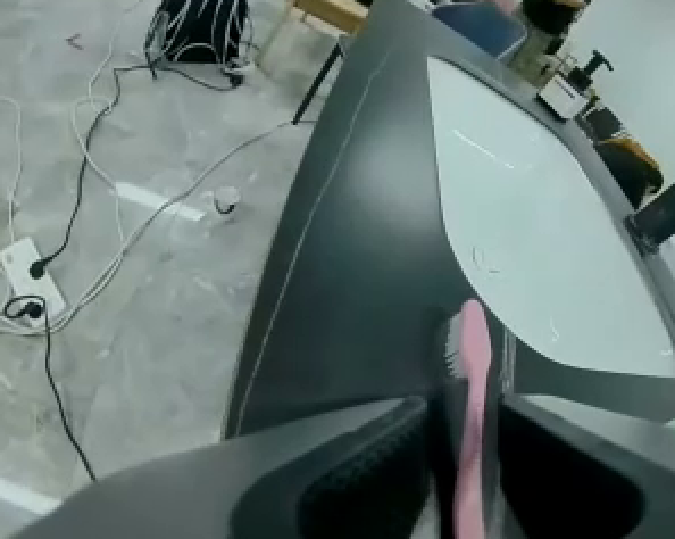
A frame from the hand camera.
Input: Is pixel (251,5) more than 4 meters from where the picture was taken? Format: JSON
Output: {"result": false}
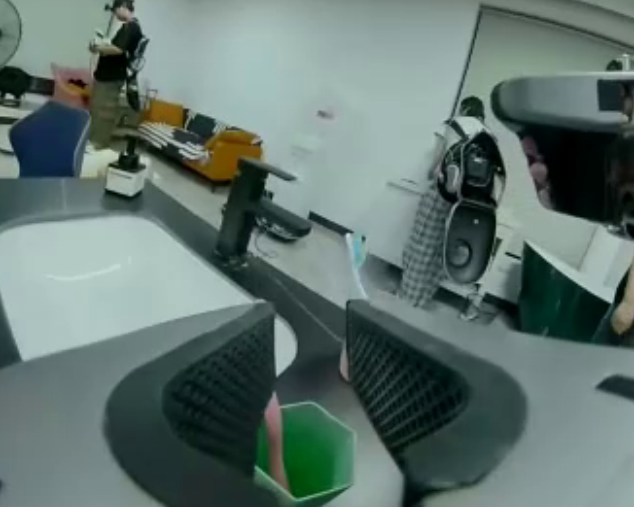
Input: Is the black faucet seen at (242,206) more than 1 meter from where the picture was taken? Format: JSON
Output: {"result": false}
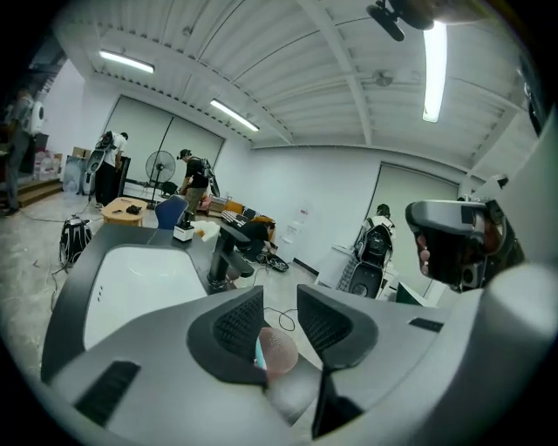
Input: Is pixel (221,237) more than 0.18 meters from where the picture was taken? Format: JSON
Output: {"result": true}
